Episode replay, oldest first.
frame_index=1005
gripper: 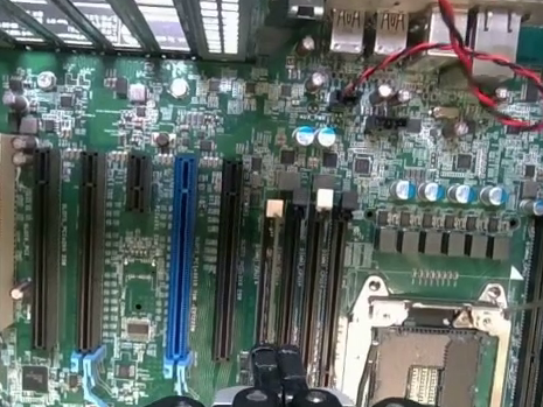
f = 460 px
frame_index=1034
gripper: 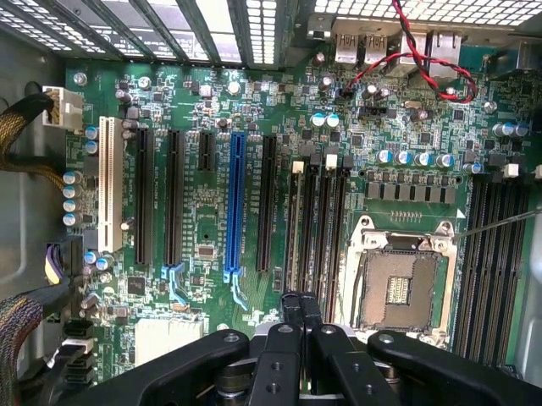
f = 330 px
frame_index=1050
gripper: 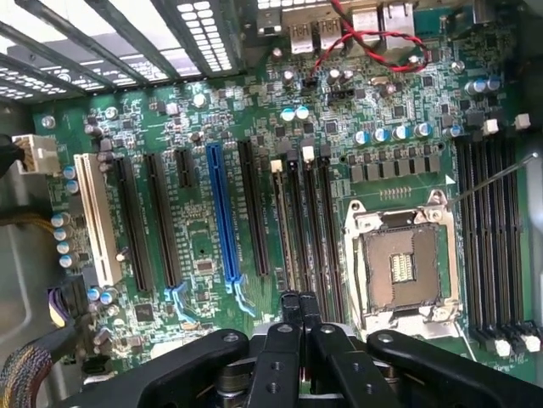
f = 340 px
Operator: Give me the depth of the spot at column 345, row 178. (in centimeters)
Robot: about 22.3 cm
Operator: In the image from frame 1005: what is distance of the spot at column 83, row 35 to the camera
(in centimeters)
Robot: about 17.8 cm
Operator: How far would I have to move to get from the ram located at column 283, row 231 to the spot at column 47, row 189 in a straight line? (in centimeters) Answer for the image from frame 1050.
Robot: about 15.9 cm
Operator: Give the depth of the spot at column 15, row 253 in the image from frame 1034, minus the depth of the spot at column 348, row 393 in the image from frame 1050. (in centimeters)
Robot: 11.8 cm
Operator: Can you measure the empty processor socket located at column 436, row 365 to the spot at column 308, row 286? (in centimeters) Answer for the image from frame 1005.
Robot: about 7.1 cm
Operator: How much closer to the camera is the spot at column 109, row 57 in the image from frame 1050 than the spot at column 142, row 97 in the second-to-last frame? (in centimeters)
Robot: 5.3 cm
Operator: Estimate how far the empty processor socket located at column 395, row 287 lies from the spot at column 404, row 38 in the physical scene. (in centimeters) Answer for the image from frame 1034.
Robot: about 15.7 cm
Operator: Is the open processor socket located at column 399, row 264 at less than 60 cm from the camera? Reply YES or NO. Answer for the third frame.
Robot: YES
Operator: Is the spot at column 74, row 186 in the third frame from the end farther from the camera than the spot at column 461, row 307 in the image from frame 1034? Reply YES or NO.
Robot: NO
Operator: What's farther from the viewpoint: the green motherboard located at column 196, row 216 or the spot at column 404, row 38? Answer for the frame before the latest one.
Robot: the green motherboard located at column 196, row 216
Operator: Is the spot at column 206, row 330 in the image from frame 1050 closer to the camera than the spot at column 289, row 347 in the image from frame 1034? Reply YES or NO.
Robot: NO
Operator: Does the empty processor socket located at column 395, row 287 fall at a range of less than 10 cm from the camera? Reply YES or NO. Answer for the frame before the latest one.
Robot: NO
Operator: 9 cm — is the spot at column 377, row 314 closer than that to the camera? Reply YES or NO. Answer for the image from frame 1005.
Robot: NO
